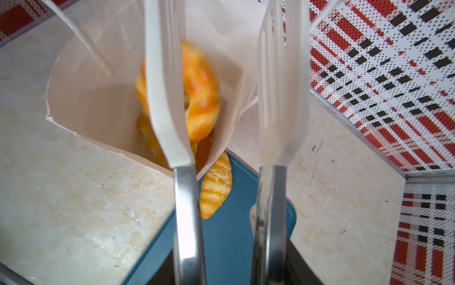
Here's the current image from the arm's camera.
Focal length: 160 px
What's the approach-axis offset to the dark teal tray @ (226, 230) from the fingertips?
7.0 inches
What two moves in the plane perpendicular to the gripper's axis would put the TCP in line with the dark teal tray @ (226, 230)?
0.2 inches left, 9.8 inches down
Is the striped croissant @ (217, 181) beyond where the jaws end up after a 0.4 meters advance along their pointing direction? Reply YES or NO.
NO
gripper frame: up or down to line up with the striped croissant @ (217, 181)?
down
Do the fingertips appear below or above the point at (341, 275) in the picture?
above
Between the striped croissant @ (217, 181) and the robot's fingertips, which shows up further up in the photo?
the striped croissant @ (217, 181)
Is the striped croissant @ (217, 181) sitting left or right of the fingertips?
left
